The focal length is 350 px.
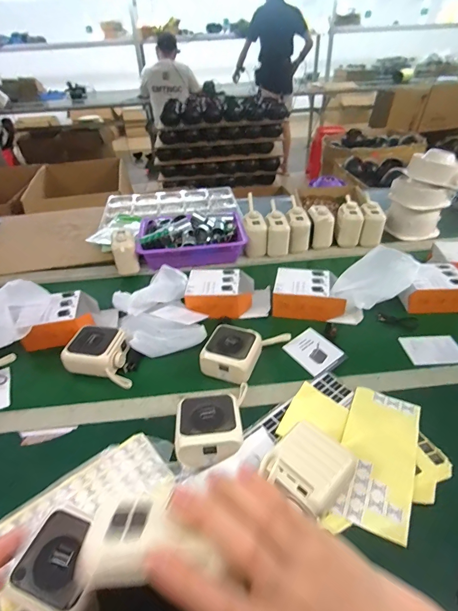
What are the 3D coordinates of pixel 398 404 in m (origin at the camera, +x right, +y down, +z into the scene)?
(0.264, 0.154, 0.548)

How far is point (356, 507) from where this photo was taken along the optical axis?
0.433m

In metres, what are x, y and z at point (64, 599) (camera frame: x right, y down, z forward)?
(-0.156, 0.280, 0.334)

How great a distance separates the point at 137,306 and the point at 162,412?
0.753ft

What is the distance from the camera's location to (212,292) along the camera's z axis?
2.365 feet

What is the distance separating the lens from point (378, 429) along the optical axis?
501 millimetres

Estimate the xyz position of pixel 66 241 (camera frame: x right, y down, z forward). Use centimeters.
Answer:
(-48.0, -18.9, 103.8)

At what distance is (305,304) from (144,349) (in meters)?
0.331

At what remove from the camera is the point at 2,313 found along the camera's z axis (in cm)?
60.6

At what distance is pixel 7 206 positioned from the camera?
1.509m

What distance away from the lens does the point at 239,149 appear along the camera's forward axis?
2.405 m

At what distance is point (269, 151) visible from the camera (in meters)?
2.465

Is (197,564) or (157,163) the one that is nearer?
(197,564)

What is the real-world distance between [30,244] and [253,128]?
70.18 inches

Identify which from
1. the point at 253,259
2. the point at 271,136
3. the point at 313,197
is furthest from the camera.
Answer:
the point at 271,136

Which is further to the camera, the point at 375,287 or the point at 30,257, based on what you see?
the point at 30,257

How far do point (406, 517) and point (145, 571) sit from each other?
1.204 ft

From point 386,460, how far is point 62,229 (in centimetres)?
104.4

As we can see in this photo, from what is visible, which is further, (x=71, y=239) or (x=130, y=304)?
(x=71, y=239)

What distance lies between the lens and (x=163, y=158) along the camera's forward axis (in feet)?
7.964

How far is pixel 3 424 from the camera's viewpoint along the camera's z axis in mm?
556

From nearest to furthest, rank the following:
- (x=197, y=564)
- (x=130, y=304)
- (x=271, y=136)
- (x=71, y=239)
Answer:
(x=197, y=564), (x=130, y=304), (x=71, y=239), (x=271, y=136)

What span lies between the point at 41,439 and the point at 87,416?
72 millimetres
